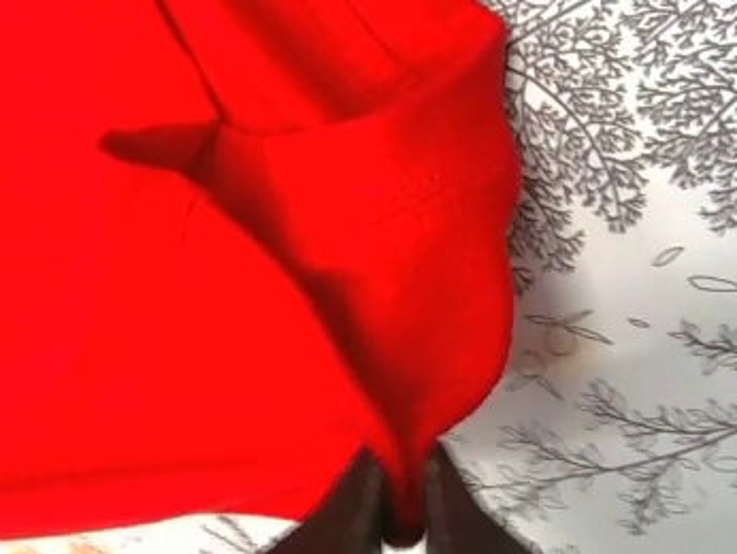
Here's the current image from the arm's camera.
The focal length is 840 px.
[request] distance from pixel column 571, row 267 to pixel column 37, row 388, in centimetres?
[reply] roughly 18 centimetres
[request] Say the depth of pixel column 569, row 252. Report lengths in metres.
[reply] Pixel column 569, row 252 sits about 0.16 metres away.
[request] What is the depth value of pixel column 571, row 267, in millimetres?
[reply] About 161 millimetres.
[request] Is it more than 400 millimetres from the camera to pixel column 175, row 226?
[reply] no
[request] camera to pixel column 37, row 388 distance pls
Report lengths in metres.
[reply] Depth: 0.26 metres.
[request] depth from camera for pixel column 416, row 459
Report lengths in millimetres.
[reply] Estimated at 149 millimetres.
